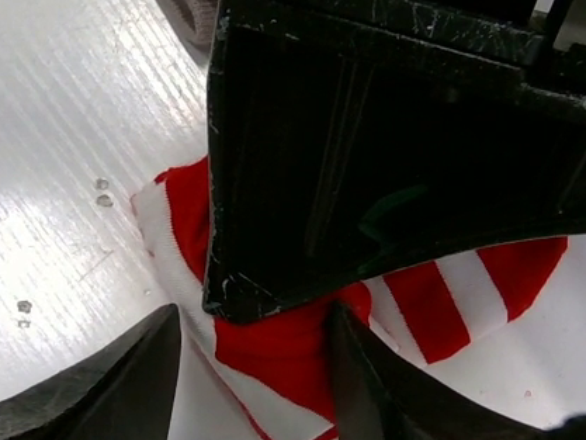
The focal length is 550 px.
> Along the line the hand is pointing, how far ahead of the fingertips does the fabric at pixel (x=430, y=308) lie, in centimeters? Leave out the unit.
1.1
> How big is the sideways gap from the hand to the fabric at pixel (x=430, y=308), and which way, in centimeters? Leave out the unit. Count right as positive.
+5.2
